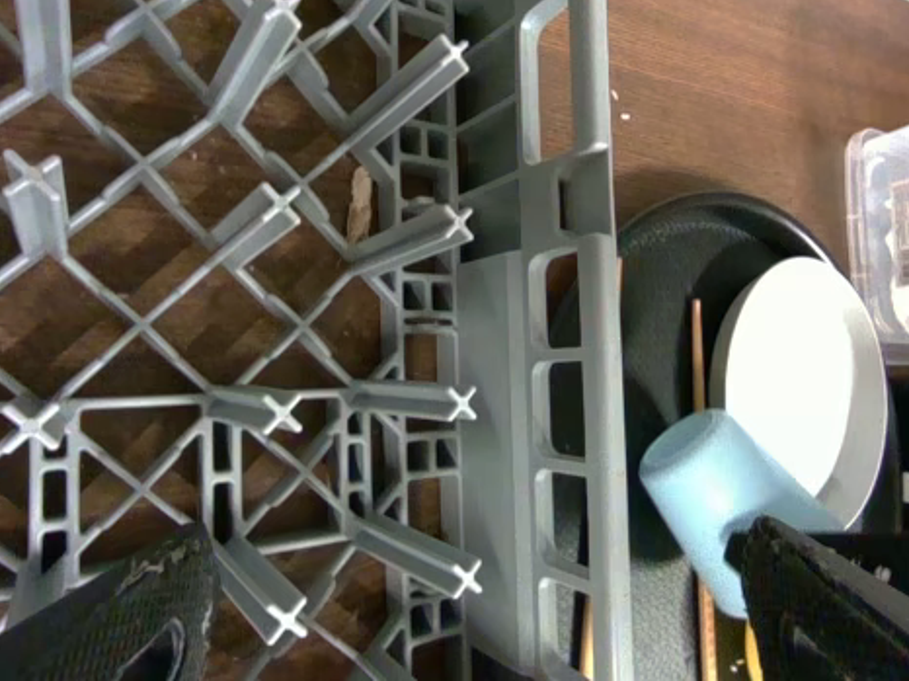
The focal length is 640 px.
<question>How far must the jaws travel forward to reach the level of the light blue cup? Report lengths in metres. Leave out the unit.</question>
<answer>0.175</answer>
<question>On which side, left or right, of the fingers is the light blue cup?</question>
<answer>right</answer>
